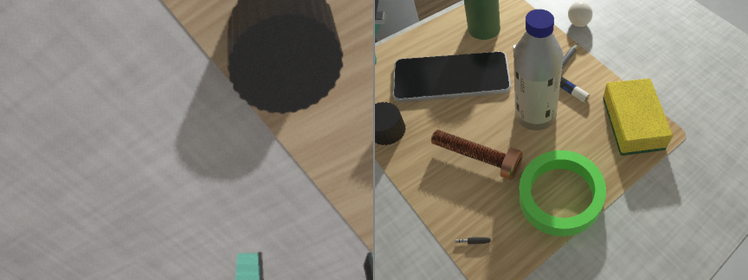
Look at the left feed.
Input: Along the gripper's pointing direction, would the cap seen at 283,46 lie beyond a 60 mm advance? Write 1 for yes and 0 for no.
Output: 1
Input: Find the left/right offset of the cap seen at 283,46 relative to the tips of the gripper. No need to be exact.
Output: 2 mm left
